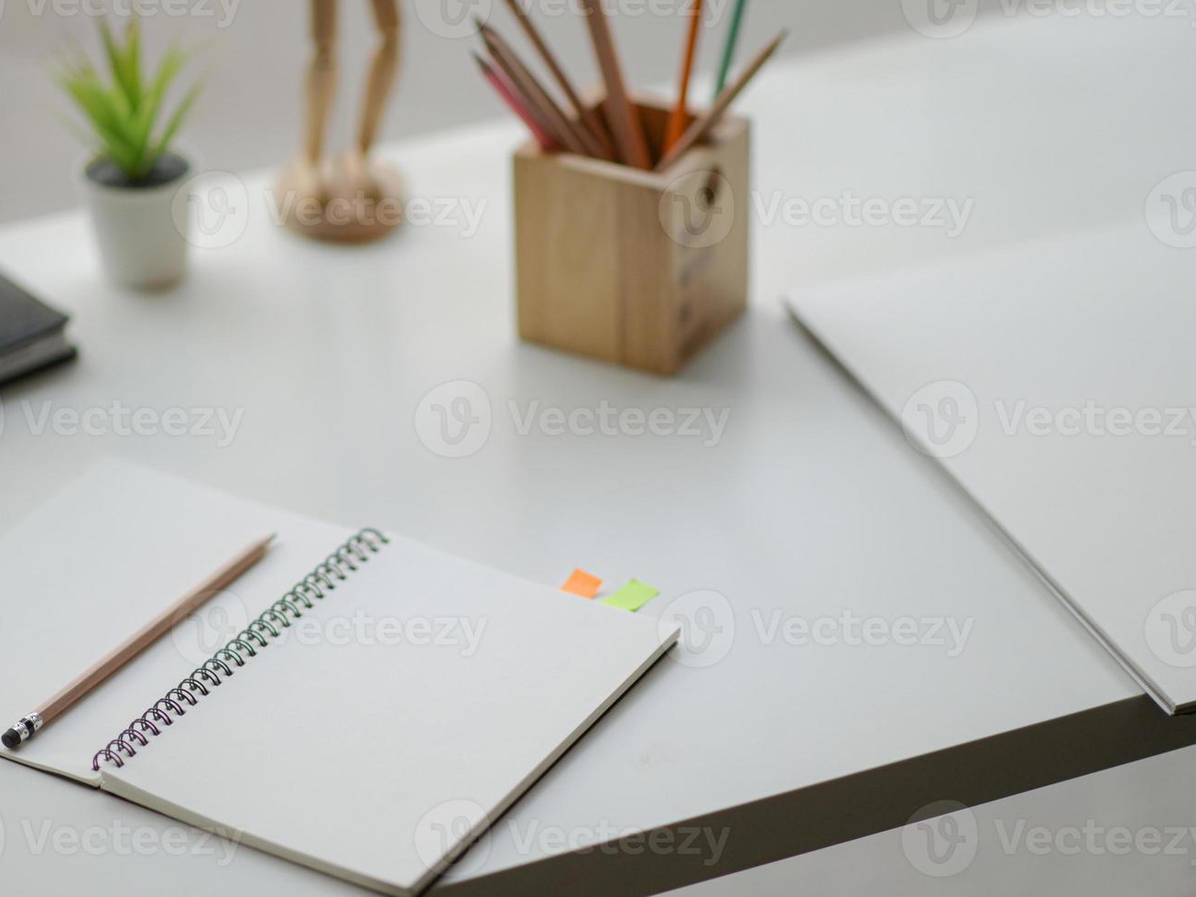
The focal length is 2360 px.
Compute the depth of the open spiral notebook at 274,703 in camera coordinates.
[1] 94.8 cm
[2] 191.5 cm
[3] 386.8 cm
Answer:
[1] 94.8 cm
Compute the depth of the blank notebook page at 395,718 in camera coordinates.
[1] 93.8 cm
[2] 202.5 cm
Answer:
[1] 93.8 cm
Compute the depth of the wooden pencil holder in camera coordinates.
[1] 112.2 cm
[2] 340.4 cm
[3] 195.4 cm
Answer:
[1] 112.2 cm
